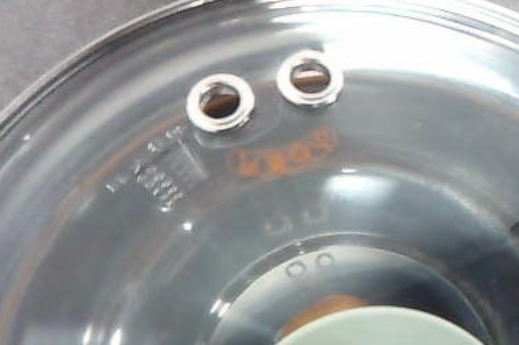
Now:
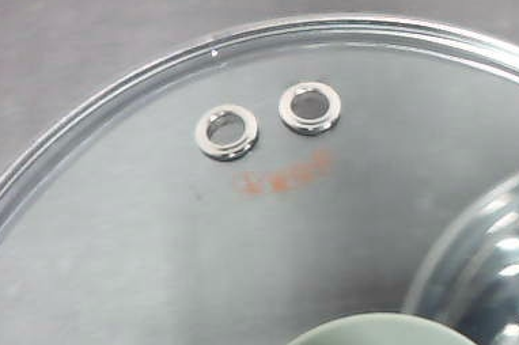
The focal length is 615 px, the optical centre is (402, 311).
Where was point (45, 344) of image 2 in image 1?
out of view
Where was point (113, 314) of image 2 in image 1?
out of view
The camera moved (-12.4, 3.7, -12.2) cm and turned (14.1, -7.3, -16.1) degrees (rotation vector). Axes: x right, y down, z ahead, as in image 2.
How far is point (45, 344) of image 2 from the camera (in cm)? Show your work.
Match in image 1: out of view, so can't triangulate
Depth by eye ≈ 41.6 cm
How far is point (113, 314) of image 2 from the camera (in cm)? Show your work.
Match in image 1: out of view, so can't triangulate
Depth by eye ≈ 42.3 cm
